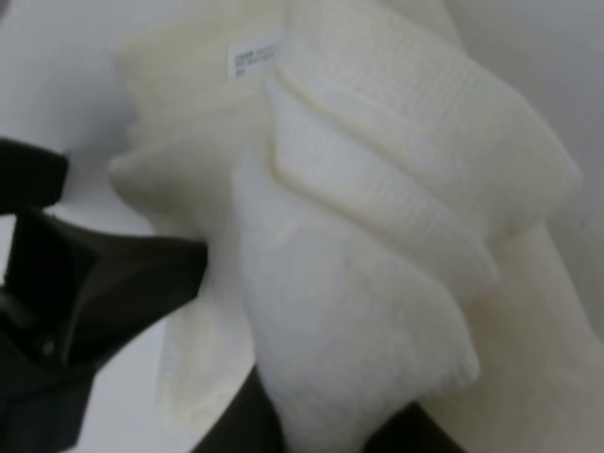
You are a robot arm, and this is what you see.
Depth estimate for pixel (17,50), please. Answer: 24.2 cm
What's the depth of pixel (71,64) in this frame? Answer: 23.1 cm
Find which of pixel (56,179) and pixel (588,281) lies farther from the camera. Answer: Pixel (56,179)
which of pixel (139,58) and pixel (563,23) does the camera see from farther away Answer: Pixel (139,58)
